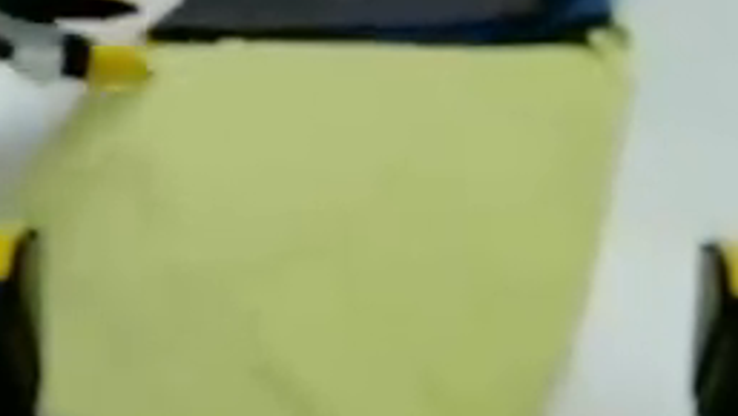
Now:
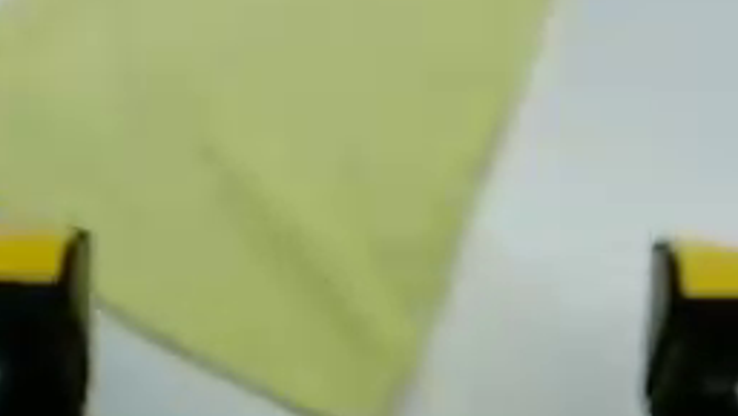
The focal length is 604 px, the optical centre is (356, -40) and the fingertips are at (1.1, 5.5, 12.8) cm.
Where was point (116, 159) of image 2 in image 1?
[162, 357]
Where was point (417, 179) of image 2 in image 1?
[489, 396]
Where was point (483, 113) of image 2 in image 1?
[552, 316]
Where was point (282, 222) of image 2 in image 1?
out of view
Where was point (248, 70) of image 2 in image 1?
[300, 269]
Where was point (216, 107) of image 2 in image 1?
[269, 310]
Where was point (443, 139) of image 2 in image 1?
[512, 352]
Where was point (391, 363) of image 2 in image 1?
out of view
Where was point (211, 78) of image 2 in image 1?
[260, 277]
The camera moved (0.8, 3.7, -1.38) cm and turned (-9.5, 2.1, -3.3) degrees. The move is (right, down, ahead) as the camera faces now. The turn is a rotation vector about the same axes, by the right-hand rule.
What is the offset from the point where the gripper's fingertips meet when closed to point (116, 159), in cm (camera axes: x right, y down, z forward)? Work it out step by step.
Same point in image 1: (162, 357)
Lens distortion: too large to triangulate
Depth ≈ 22.5 cm
Right of the camera ≈ -9.9 cm
Down from the camera ≈ 8.2 cm
From the fingertips = (right, down, depth) − fingertips = (-9.9, 8.2, 22.5) − (1.1, 5.5, 12.8) = (-11.0, 2.7, 9.7) cm
Between the fingers? no
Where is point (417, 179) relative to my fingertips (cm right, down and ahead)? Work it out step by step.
Same point in image 1: (489, 396)
Lens distortion: too large to triangulate
Depth ≈ 17.8 cm
Right of the camera ≈ 1.9 cm
Down from the camera ≈ 6.8 cm
From the fingertips = (right, down, depth) − fingertips = (1.9, 6.8, 17.8) − (1.1, 5.5, 12.8) = (0.8, 1.3, 5.0) cm
Between the fingers? no
